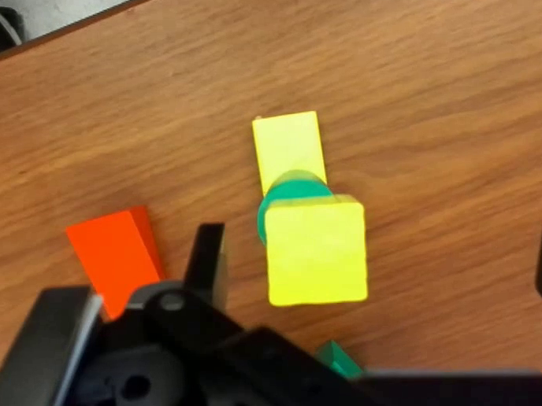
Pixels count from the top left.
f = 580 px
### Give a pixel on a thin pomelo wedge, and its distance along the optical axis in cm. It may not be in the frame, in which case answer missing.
missing

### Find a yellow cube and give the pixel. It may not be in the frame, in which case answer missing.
(318, 255)

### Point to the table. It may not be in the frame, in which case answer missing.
(492, 50)

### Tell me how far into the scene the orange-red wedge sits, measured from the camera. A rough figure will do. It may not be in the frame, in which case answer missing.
28 centimeters

